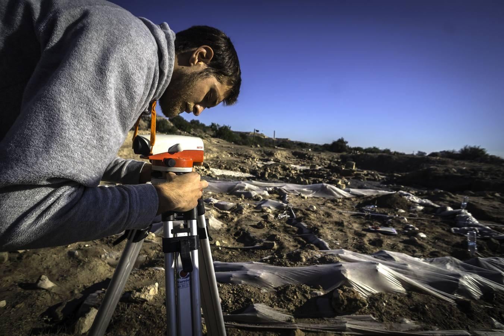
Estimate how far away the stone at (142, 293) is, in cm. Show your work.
Edges: (122, 299), (158, 288)
Physical size ≈ 27.3 cm
Apparent size = √((158 - 122)² + (299 - 288)²) = 38 px
Focal length ≈ 260 px
Depth = focal length × physical size / apparent size = 260 × 27.3 / 38 = 186.8 cm
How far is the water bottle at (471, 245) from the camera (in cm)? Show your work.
Edges: (471, 230), (472, 256)
Physical size ≈ 36.7 cm
Apparent size = √((472 - 471)² + (256 - 230)²) = 26 px
Depth = focal length × physical size / apparent size = 260 × 36.7 / 26 = 367.0 cm
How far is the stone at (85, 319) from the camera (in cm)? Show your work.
Edges: (91, 307), (79, 334)
Physical size ≈ 19.0 cm
Apparent size = √((91 - 79)² + (334 - 307)²) = 30 px
Depth = focal length × physical size / apparent size = 260 × 19.0 / 30 = 164.7 cm
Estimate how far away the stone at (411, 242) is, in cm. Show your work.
Edges: (403, 240), (419, 244)
Physical size ≈ 24.5 cm
Apparent size = √((419 - 403)² + (244 - 240)²) = 16 px
Depth = focal length × physical size / apparent size = 260 × 24.5 / 16 = 398.1 cm
